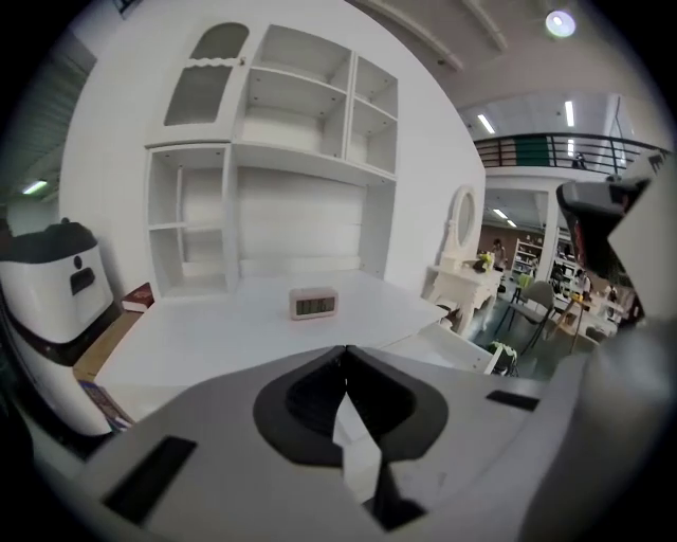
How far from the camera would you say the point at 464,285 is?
107.0cm

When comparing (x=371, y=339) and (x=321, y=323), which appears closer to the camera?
(x=371, y=339)

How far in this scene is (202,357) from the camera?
243 mm

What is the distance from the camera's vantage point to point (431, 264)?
4.510 feet

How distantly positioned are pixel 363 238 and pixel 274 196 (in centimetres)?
55.5

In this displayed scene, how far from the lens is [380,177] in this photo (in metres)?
0.668

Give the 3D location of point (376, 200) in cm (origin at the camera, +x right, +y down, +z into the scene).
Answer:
(19.1, -39.2, 83.0)

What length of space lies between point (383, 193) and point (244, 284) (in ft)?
2.629

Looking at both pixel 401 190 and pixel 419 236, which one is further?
pixel 419 236

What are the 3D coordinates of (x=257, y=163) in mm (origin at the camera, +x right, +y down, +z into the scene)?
(-351, -452, 549)

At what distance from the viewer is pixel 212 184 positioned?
560mm

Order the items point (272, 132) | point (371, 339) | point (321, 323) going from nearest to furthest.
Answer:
1. point (371, 339)
2. point (321, 323)
3. point (272, 132)

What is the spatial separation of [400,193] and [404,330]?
92.6cm

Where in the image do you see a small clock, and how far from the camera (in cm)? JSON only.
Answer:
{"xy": [314, 305], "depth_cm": 42.9}

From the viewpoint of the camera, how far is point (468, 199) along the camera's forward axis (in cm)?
140.9

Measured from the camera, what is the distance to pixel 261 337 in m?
0.340

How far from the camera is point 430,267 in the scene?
1.362 m

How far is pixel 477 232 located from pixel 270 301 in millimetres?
2450
